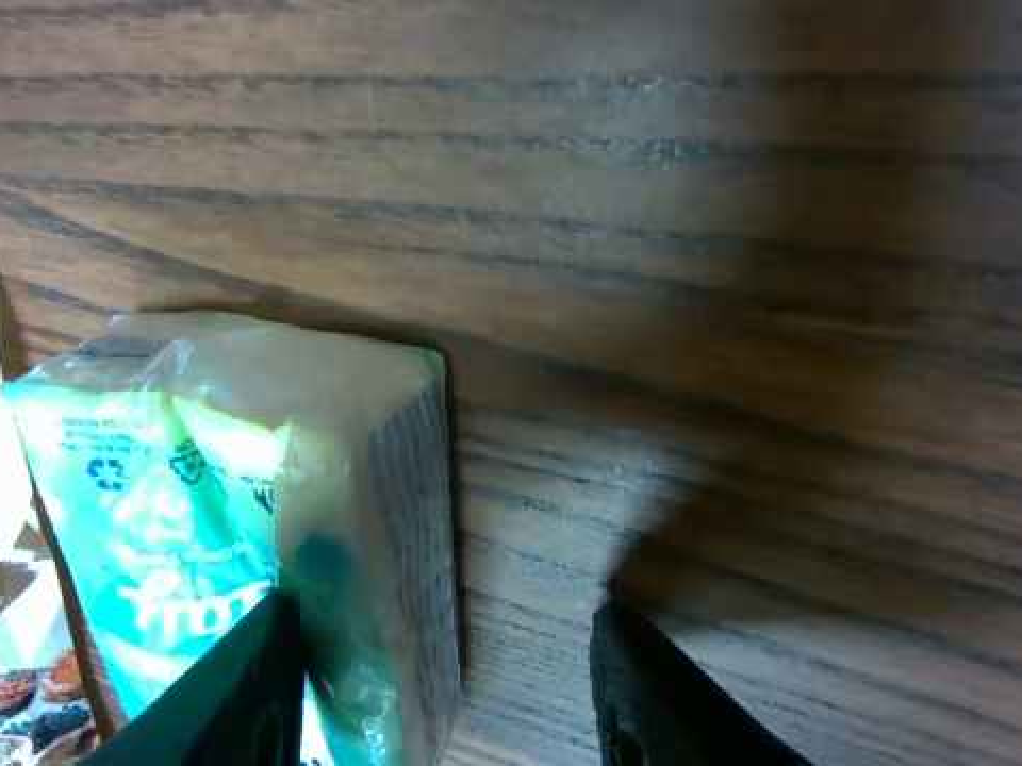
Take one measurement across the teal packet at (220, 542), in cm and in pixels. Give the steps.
True size ≈ 5.5 cm
Edge pixels: (61, 550), (451, 531)
Apparent size = √((451 − 61)² + (550 − 531)²) = 390 px
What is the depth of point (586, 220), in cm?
7.5
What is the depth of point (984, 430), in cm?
7.0
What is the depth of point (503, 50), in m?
0.070
